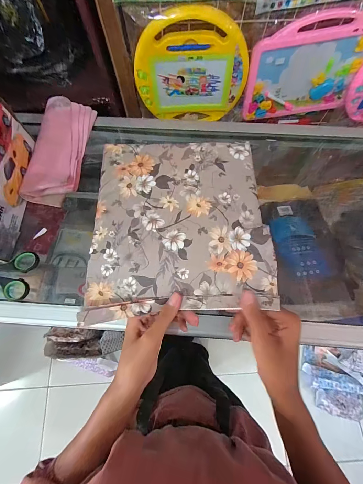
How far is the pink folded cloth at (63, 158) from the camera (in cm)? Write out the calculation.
Endpoints: (75, 102), (43, 204)
Physical size ≈ 19.2 cm
Size in the image = √((75 - 43)² + (204 - 102)²) = 107 px
Focal length ≈ 220 px
Distance = focal length · physical size / size in the image = 220 · 19.2 / 107 = 39.5 cm
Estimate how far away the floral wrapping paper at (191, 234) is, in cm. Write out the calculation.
Endpoints: (87, 264), (277, 264)
Physical size ≈ 24.4 cm
Size in the image = 277 - 87 = 190 px
Distance = focal length · physical size / size in the image = 220 · 24.4 / 190 = 28.3 cm
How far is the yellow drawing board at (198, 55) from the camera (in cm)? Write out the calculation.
Endpoints: (201, 4), (201, 120)
Physical size ≈ 29.5 cm
Size in the image = 120 - 4 = 116 px
Distance = focal length · physical size / size in the image = 220 · 29.5 / 116 = 55.9 cm
